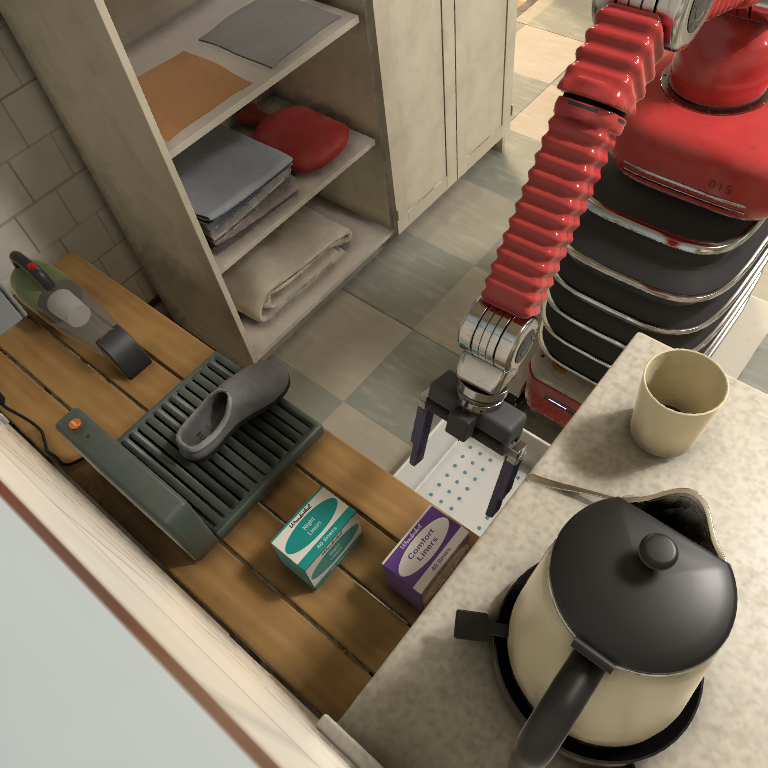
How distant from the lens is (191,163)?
1667 mm

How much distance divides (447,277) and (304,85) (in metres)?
0.67

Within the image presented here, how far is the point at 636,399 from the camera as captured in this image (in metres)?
0.72

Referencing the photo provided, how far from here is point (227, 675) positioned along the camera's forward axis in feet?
0.93

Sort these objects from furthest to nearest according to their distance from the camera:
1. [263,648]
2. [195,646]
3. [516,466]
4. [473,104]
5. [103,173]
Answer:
[473,104]
[103,173]
[263,648]
[516,466]
[195,646]

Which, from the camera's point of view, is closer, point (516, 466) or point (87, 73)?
point (516, 466)

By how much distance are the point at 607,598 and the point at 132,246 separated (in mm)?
1691

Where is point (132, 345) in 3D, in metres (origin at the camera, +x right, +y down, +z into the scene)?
(-0.507, -0.078, 1.378)

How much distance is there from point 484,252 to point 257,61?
92.5 cm

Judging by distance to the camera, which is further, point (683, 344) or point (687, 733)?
point (683, 344)

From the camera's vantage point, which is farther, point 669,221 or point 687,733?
point 669,221

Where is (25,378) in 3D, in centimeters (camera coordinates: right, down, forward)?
(-74.8, -1.1, 142.6)

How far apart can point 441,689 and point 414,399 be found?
1239 mm

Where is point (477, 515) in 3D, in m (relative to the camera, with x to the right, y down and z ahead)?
(0.218, 0.307, 1.597)

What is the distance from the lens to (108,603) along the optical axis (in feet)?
0.53

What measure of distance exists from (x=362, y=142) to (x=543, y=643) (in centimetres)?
154.7

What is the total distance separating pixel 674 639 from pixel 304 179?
1.52 m

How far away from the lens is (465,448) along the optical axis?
169.9 cm

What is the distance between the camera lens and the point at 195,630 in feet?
1.29

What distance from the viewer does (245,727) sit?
171 mm

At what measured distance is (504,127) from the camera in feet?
7.39

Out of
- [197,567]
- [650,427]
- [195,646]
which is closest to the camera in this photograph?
[195,646]

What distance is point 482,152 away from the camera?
2.22 m
